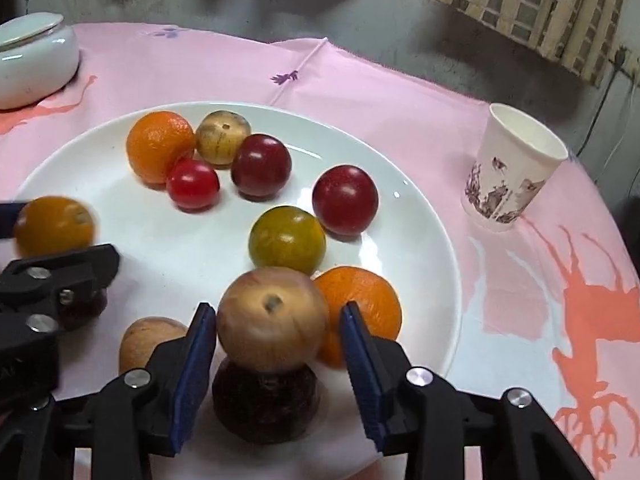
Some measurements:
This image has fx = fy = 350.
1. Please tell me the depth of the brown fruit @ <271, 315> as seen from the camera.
~10.0 cm
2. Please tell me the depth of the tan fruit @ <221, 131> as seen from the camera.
~22.8 cm
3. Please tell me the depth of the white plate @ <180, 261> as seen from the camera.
~18.6 cm
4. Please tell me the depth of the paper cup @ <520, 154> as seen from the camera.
~19.1 cm
